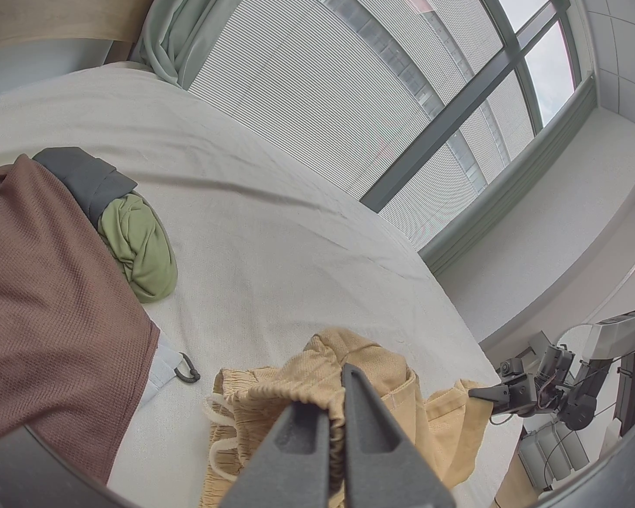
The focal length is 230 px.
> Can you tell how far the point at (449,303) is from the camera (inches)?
Estimated at 44.3in.
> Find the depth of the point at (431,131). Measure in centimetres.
That's 124.6cm.
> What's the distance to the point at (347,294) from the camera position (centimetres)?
I'd say 49.1cm.
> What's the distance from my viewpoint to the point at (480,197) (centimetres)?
It's roughly 155.5cm from the lens.
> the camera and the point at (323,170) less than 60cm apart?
no
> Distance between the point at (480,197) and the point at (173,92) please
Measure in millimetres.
Looks like 2109mm.
